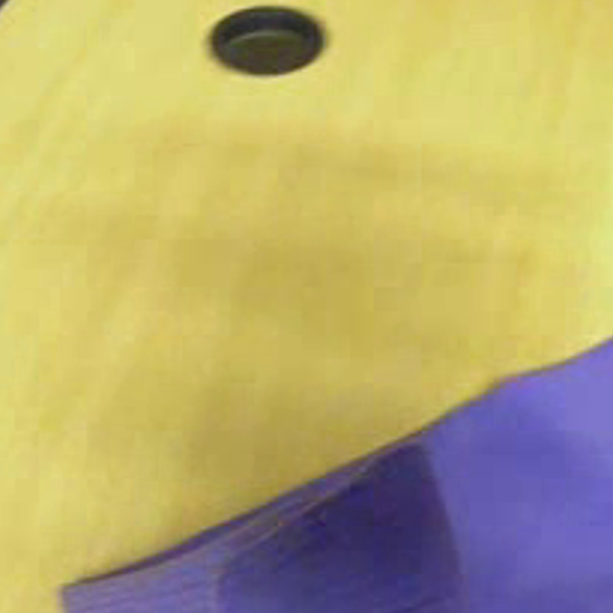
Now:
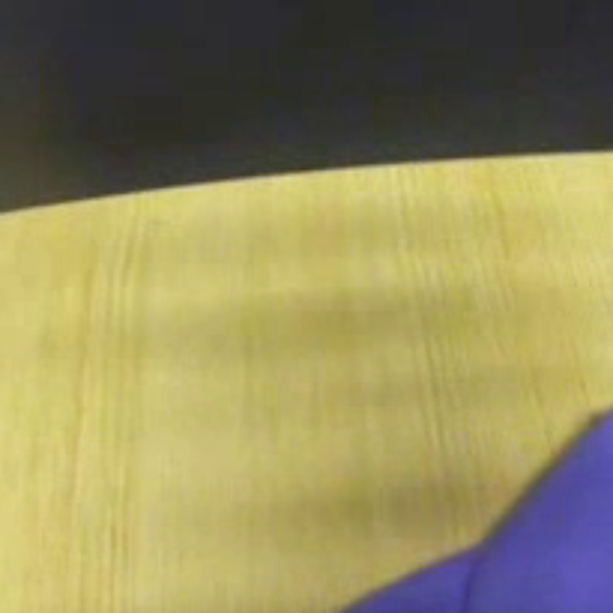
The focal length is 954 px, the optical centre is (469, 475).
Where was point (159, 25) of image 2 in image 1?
out of view
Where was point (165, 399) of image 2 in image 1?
out of view
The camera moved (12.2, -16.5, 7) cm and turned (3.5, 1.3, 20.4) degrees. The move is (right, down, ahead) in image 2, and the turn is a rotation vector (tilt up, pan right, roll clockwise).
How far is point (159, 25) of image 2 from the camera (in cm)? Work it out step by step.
In image 1: out of view, so can't triangulate
Depth: about 30.1 cm
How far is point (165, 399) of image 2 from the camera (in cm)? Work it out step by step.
In image 1: out of view, so can't triangulate
Depth: about 38.1 cm
